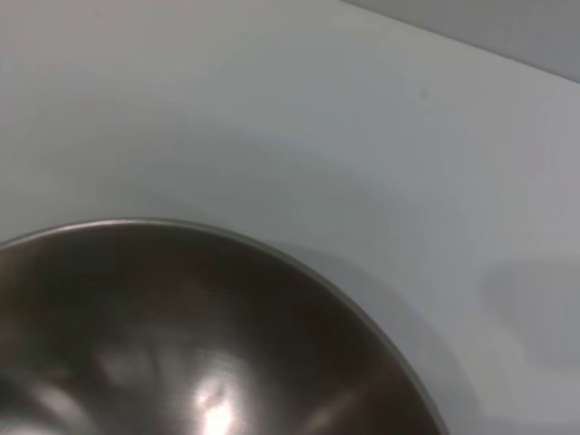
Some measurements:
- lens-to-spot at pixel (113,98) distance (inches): 12
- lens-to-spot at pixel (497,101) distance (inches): 12
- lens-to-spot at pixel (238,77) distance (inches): 12
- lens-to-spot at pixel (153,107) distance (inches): 12
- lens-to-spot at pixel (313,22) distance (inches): 13
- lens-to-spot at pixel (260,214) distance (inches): 11
